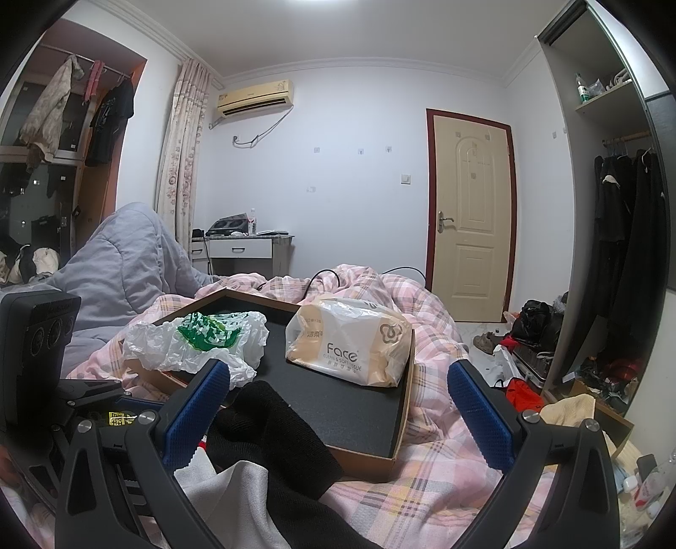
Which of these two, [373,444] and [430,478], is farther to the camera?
[373,444]

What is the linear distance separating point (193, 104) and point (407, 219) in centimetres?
225.5

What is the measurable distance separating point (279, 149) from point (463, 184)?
1.749 m

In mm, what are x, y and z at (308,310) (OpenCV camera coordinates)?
(-32, 24, 306)

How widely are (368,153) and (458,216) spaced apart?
0.992m

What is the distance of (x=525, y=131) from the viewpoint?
63.32 inches

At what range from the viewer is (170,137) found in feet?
5.034

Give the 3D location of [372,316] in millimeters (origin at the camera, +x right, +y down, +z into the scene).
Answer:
(40, 30, 282)

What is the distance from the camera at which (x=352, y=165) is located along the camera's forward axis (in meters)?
2.156

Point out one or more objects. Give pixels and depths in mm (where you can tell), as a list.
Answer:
- grey cloth (240,494)
- door (471,210): 2077 mm
- pink plaid quilt (444,485): 122 mm
- desk (240,249): 1987 mm
- floor (481,329)

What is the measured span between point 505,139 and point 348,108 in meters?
1.594

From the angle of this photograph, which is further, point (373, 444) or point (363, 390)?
point (363, 390)

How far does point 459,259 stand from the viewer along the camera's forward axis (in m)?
2.186

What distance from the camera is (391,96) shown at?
77.03 inches

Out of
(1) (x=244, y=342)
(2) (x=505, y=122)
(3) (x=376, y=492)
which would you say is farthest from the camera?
(2) (x=505, y=122)

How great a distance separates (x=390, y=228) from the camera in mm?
2227

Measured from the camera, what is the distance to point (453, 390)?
0.317 feet

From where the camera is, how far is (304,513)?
91mm
